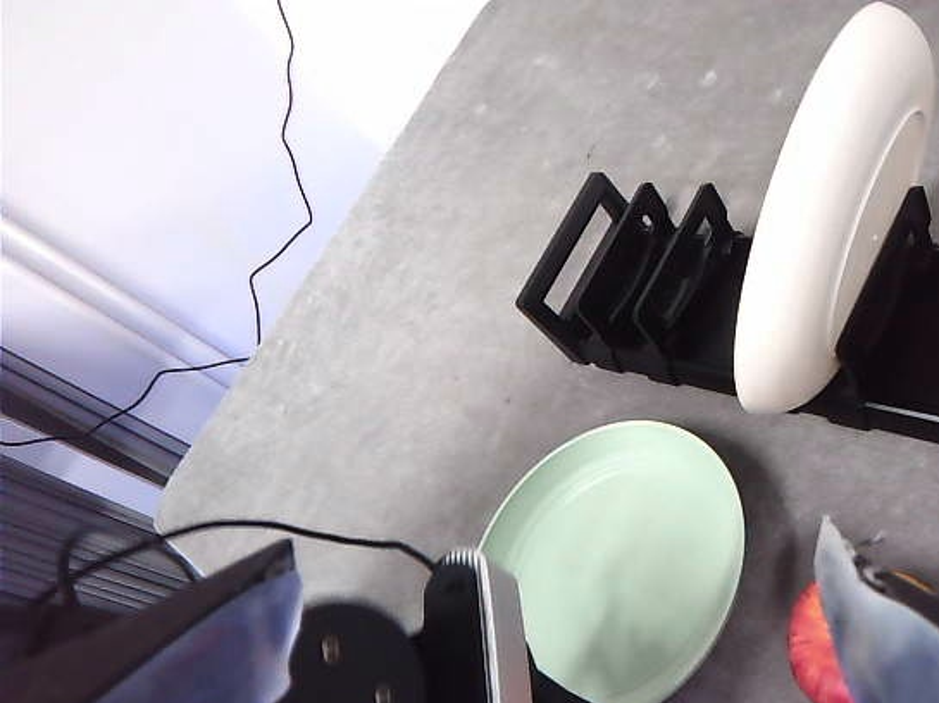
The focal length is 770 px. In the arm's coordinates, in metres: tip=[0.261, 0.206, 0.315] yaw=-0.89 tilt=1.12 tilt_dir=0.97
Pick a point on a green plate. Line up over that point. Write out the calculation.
Green plate: at (617, 535)
Where the gripper would land: below the picture
Offset right in the picture ≈ -0.126 m
Offset up in the picture ≈ 0.182 m
Picture right, in the arm's axes = (cos(yaw), sin(yaw)) = (cos(-0.89), sin(-0.89)) = (0.629, -0.777)
Picture up, in the arm's axes = (-sin(yaw), cos(yaw)) = (0.777, 0.629)
Move = offset right × picture right + offset up × picture up = -0.126 × (0.629, -0.777) + 0.182 × (0.777, 0.629) = (0.062, 0.212) m
Goal = tip + move = (0.261, 0.206) + (0.062, 0.212) = (0.323, 0.418) m
Distance to move = √(0.062² + 0.212²) = 0.221 m
Already lined up (within 0.02 m)? 0.221 ≥ 0.02, so no
